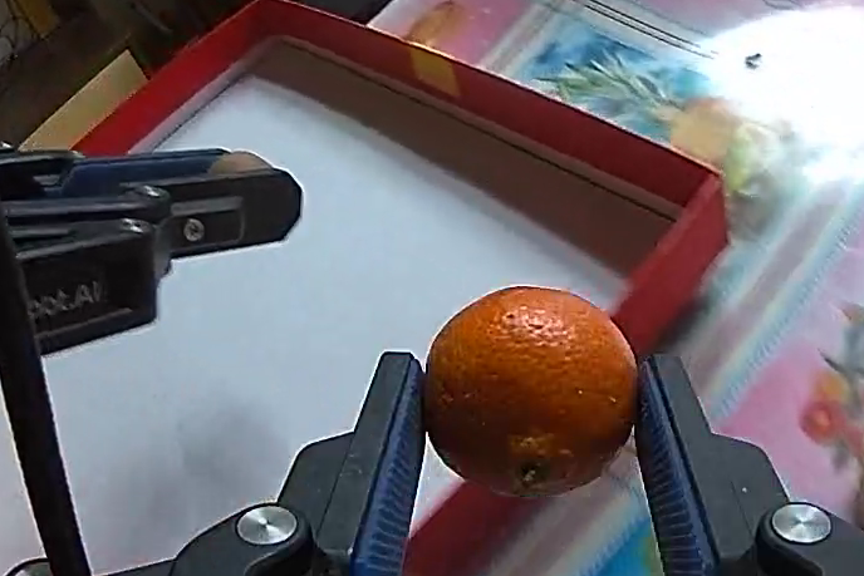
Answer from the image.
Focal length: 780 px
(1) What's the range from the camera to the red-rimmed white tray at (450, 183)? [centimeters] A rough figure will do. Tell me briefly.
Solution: Looking through the camera, the red-rimmed white tray at (450, 183) is about 27 centimeters away.
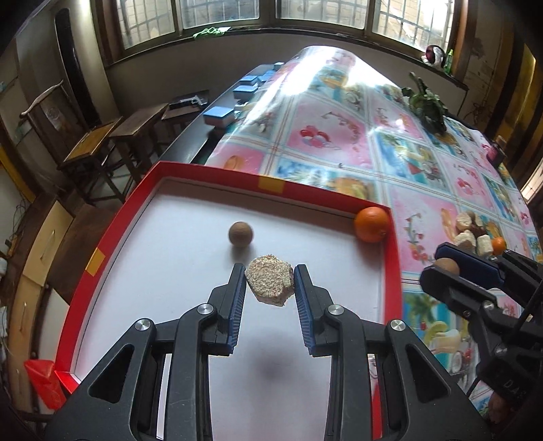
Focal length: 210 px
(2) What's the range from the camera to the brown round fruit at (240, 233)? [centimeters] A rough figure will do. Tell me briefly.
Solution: Looking through the camera, the brown round fruit at (240, 233) is about 17 centimeters away.
